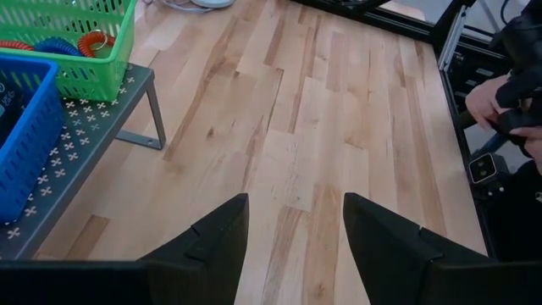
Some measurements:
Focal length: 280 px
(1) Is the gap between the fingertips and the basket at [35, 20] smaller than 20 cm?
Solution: No
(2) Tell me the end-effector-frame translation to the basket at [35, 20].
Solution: Left 24.2 cm, up 8.8 cm, forward 19.5 cm
